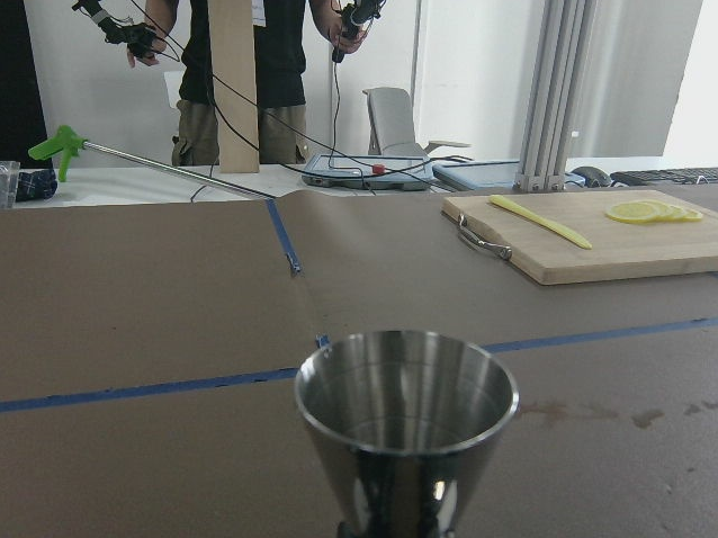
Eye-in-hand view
Question: How far does the camera sit from pixel (620, 490) in m?
Answer: The distance from the camera to pixel (620, 490) is 0.26 m.

Question: What distance is pixel (626, 197) from the camera at in m?
Answer: The z-distance from the camera to pixel (626, 197) is 0.70 m.

Question: What is the depth value of pixel (161, 402) in m?
Answer: Pixel (161, 402) appears at a camera distance of 0.31 m.

Question: What's the spatial distance between pixel (45, 424) and pixel (161, 402) in m?
Answer: Taking depth into account, pixel (45, 424) and pixel (161, 402) are 0.06 m apart.

Question: Would pixel (45, 424) be farther from the viewpoint than pixel (46, 487)? Reply YES or NO.
Answer: YES

Question: Guess how far pixel (684, 383) is from the lens. Use m.
Answer: Looking through the camera, pixel (684, 383) is about 0.34 m away.

